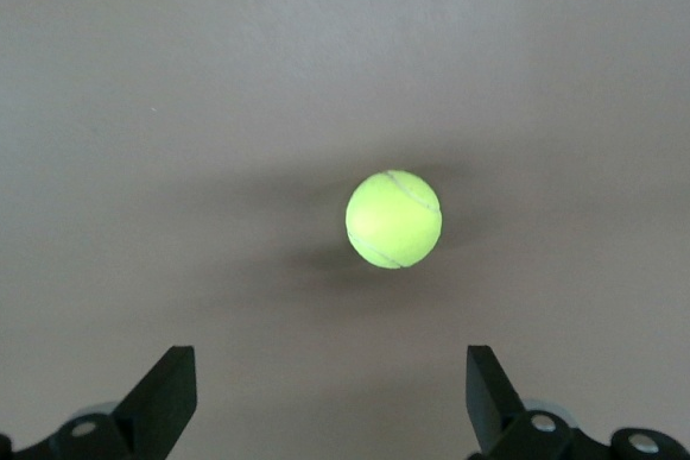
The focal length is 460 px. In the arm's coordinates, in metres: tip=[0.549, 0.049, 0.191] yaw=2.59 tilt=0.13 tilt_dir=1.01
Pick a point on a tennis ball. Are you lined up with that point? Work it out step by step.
Tennis ball: pixel (393, 219)
Going straight down, the gripper lands at: (346, 222)
Gap right in the image ~ 0.031 m
Gap up in the image ~ 0.006 m
Image right, in the arm's axes = (cos(yaw), sin(yaw)) = (cos(2.59), sin(2.59)) = (-0.852, 0.524)
Image up, in the arm's axes = (-sin(yaw), cos(yaw)) = (-0.524, -0.852)
Move = gap right * image right + gap up * image up = 0.031 * (-0.852, 0.524) + 0.006 * (-0.524, -0.852) = (-0.030, 0.011) m
Target = tip + move = (0.549, 0.049) + (-0.030, 0.011) = (0.519, 0.060) m
Distance to move = sqrt((-0.030)**2 + 0.011**2) = 0.032 m
Lined up (within 0.02 m)? 0.032 >= 0.02, so no
